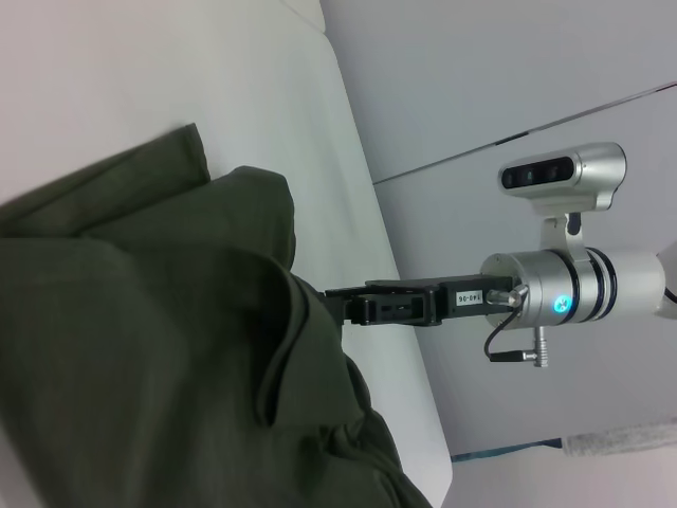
camera-to-spot at pixel (563, 394) minus camera-to-spot at pixel (147, 82)?
1) 8.0 inches
2) 15.6 inches
=> 2)
From where the camera is, is the spot at pixel (203, 68) the more distant one compared to the spot at pixel (451, 49)?
1) Yes
2) No
=> 2)
camera to the spot at pixel (398, 128) distance pls
1) 180.7 inches
2) 33.0 inches
3) 102.5 inches
4) 58.2 inches
=> 2)
Verify: the spot at pixel (30, 421) has smaller depth from the camera than the spot at pixel (54, 210).
1) Yes
2) No
=> 1)
